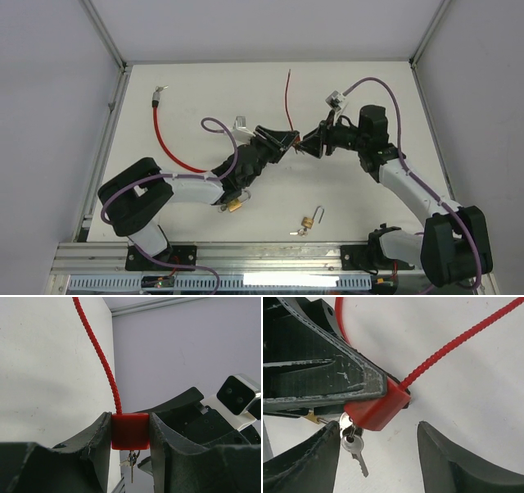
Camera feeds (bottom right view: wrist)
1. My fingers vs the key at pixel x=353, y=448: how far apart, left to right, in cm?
1.5 cm to the left
